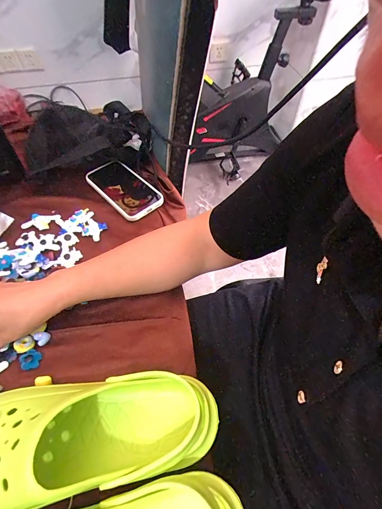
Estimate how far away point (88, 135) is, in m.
0.530
